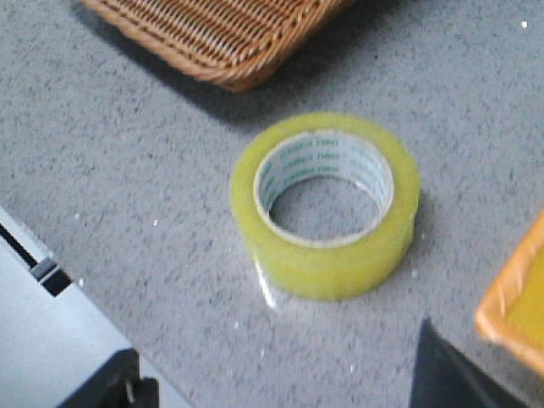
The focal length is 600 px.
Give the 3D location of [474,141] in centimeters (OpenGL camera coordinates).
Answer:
(13.9, 4.3, -41.7)

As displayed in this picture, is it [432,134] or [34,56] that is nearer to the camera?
[432,134]

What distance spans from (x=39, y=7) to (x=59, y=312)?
0.97 meters

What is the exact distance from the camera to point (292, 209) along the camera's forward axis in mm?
403

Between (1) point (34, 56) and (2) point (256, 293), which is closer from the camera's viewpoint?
(2) point (256, 293)

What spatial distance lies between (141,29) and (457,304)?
270mm

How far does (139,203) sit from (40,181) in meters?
0.08

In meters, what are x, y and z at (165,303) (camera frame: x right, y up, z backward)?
(-0.066, -0.062, -0.374)

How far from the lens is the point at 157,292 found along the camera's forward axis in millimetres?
378

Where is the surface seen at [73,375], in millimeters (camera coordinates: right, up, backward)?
(-423, -367, -1279)

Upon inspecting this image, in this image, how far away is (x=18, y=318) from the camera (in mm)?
1362

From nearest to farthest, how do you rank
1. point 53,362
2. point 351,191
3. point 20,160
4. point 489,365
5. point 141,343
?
point 489,365 < point 141,343 < point 351,191 < point 20,160 < point 53,362

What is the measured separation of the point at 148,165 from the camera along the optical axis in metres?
0.43

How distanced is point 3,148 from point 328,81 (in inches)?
9.76

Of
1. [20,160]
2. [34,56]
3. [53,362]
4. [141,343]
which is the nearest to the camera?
[141,343]

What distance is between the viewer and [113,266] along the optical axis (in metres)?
0.39

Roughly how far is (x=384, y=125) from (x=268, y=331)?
17.2 cm

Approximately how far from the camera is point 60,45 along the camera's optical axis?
1.649ft

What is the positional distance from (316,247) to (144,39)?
18.5cm

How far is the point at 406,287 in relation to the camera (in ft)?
1.20

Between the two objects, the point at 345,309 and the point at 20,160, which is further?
the point at 20,160

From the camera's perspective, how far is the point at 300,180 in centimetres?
41.2

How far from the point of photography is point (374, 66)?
46.1cm
